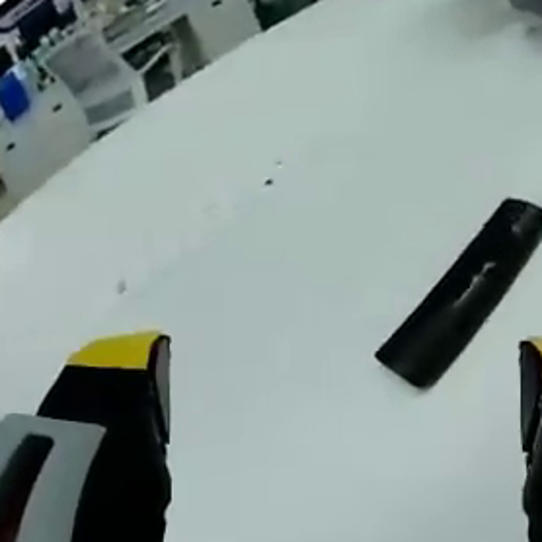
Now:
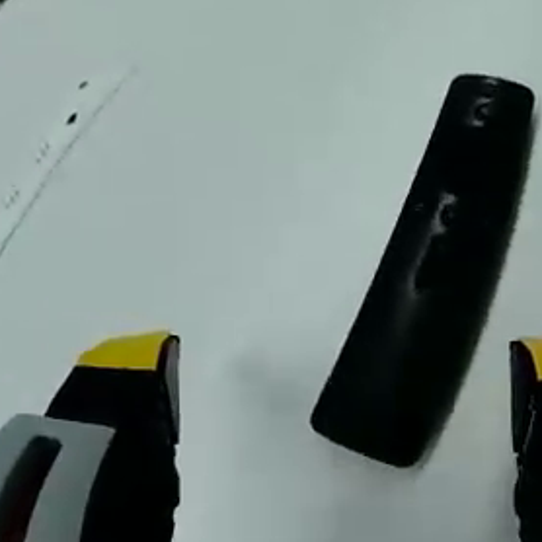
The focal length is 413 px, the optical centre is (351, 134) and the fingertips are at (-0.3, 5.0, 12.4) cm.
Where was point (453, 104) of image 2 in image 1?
[500, 214]
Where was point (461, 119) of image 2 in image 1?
[504, 223]
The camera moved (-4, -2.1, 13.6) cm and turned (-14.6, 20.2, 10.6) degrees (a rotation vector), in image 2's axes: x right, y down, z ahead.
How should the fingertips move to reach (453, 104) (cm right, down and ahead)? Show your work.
In image 1: (500, 214)
Lens distortion: too large to triangulate
Depth ≈ 16.8 cm
Right of the camera = (x − centre x) × depth / focal length = (453 − 351) × 16.8 / 413 = 4.1 cm
Down from the camera = (y − centre y) × depth / focal length = (104 − 134) × 16.8 / 413 = -1.2 cm
Offset = (right, down, depth) − fingertips = (4.1, -1.2, 16.8) − (-0.3, 5.0, 12.4) = (4.4, -6.2, 4.4) cm
Between the fingers? no
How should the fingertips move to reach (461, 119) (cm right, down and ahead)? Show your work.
In image 1: (504, 223)
Lens distortion: too large to triangulate
Depth ≈ 16.1 cm
Right of the camera = (x − centre x) × depth / focal length = (461 − 351) × 16.1 / 413 = 4.3 cm
Down from the camera = (y − centre y) × depth / focal length = (119 − 134) × 16.1 / 413 = -0.6 cm
Offset = (right, down, depth) − fingertips = (4.3, -0.6, 16.1) − (-0.3, 5.0, 12.4) = (4.6, -5.6, 3.7) cm
Between the fingers? no
